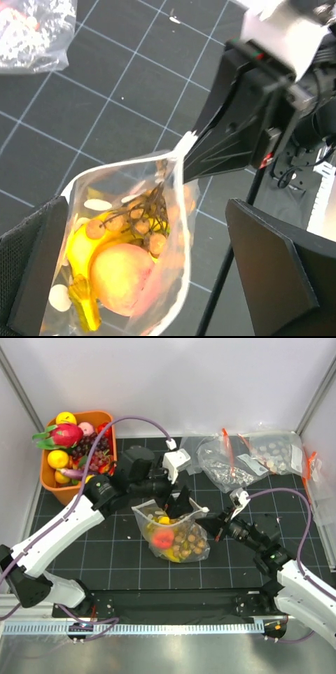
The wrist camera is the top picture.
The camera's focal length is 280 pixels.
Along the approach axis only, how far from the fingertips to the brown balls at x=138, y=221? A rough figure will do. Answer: I'd say 7cm.
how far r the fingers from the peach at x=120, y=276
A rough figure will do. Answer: 17cm, roughly.
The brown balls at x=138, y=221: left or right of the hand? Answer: From what I can see, left.
